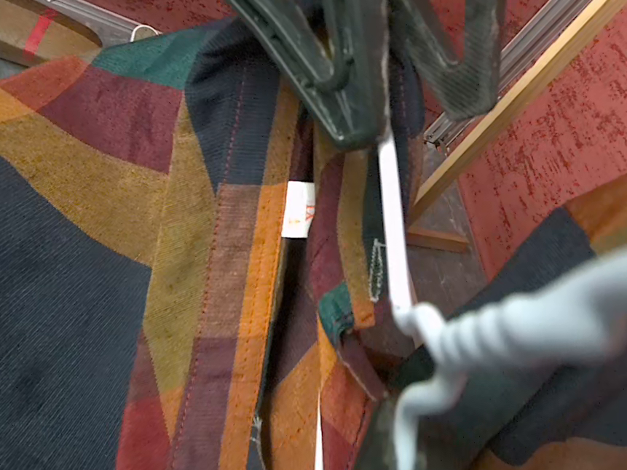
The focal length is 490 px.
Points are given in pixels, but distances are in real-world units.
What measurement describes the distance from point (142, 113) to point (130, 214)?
33 millimetres

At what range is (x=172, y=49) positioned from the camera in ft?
0.586

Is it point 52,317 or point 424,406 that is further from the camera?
point 52,317

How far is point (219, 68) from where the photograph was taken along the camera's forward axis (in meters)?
0.164

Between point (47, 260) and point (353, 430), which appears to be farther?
point (47, 260)

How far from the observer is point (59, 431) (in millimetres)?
172

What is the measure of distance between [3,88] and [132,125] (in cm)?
4.2

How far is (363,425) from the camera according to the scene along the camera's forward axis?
0.148 meters

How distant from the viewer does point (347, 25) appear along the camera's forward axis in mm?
95

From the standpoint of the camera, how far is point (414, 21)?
0.442 feet

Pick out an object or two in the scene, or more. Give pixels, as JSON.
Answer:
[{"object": "white wire hanger", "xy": [464, 339]}]

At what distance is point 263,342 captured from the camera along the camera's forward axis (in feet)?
0.528

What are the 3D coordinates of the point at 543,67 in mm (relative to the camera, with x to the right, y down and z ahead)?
(224, -152, 432)

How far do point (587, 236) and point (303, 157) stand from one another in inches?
4.31

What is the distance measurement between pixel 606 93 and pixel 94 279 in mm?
649

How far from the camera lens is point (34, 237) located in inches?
6.97

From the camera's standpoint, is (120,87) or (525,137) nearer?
(120,87)

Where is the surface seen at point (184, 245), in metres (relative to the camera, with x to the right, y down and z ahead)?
(-0.039, 0.002, 0.166)
